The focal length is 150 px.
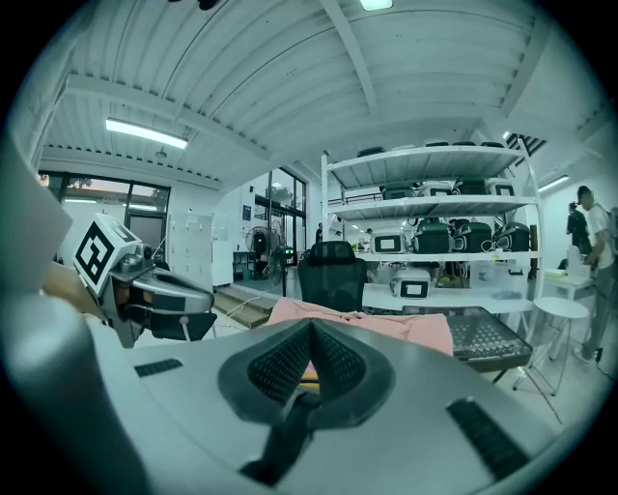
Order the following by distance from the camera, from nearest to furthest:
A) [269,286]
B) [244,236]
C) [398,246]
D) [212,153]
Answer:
[398,246] < [212,153] < [269,286] < [244,236]

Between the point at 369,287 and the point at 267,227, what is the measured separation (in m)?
4.766

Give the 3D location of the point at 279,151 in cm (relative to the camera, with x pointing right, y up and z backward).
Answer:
(-59.3, 175.9, -237.3)

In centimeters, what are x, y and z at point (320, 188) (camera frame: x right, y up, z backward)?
(50.4, 357.3, -848.0)

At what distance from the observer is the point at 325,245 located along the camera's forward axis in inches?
45.25

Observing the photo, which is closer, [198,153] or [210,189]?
[198,153]

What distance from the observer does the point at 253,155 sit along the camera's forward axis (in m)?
2.277

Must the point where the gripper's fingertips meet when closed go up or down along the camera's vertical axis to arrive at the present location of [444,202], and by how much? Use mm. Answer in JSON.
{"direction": "up", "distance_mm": 386}

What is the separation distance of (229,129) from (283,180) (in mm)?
4847

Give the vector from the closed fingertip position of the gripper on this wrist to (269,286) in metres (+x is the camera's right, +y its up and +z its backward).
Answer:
(-1.001, -0.904, -3.263)

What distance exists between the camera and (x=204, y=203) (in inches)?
128.10

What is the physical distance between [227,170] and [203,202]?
3.550 feet

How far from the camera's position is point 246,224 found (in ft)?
14.652

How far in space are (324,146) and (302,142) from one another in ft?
1.278

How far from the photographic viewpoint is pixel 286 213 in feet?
21.708

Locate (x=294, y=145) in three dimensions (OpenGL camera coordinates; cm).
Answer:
(-28.8, 173.6, -219.7)

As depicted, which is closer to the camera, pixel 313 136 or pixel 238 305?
pixel 313 136

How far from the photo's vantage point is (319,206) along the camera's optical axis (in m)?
8.439

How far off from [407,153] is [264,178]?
17.341ft

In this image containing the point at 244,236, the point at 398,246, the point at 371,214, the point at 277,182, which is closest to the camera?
the point at 398,246

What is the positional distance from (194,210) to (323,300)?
3.841m

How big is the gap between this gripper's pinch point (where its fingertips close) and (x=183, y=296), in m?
0.152

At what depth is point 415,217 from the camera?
4.720ft

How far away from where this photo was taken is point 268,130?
193.3 centimetres

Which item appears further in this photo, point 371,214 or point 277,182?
point 277,182

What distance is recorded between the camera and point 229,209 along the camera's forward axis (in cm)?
391.3

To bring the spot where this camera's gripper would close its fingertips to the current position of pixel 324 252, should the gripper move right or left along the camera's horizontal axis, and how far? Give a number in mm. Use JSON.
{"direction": "right", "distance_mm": 111}
